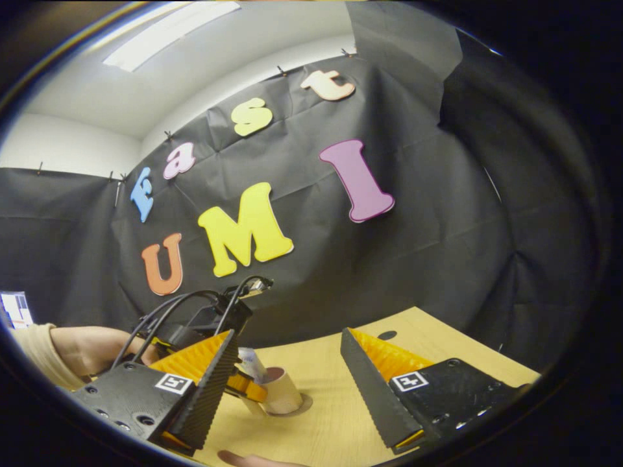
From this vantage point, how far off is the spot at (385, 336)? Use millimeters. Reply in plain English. The estimated depth of the spot at (385, 336) from the camera is 469 mm.
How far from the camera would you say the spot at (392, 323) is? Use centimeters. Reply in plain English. Seen from the camera, the spot at (392, 323) lies at a depth of 53.9 cm.
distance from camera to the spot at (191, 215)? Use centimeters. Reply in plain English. The spot at (191, 215) appears at a camera distance of 84.1 cm.
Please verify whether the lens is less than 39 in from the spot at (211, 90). No.
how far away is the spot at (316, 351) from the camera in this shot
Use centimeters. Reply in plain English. From the viewpoint of this photo, the spot at (316, 351) is 51.6 cm away.
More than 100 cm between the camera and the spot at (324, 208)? No.
